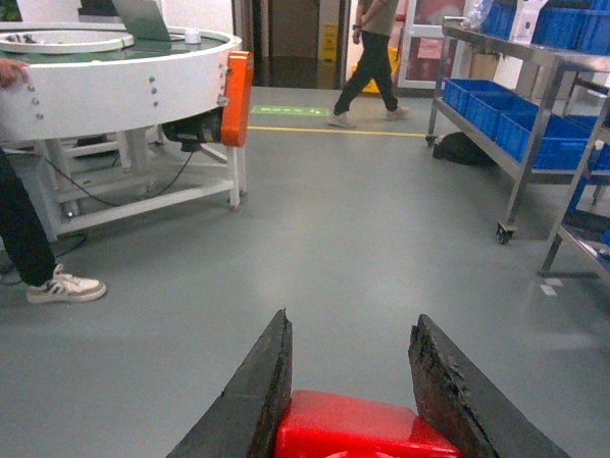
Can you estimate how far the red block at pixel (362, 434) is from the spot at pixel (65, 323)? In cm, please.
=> Roughly 173.5 cm.
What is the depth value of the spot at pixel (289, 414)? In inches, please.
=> Estimated at 3.4 in.
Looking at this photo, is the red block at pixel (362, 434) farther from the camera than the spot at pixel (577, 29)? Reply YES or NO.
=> NO
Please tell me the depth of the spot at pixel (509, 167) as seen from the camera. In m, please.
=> The camera is 2.020 m from the spot at pixel (509, 167).
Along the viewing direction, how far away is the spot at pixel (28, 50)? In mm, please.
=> About 1780 mm.
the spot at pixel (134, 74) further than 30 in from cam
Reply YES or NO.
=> YES
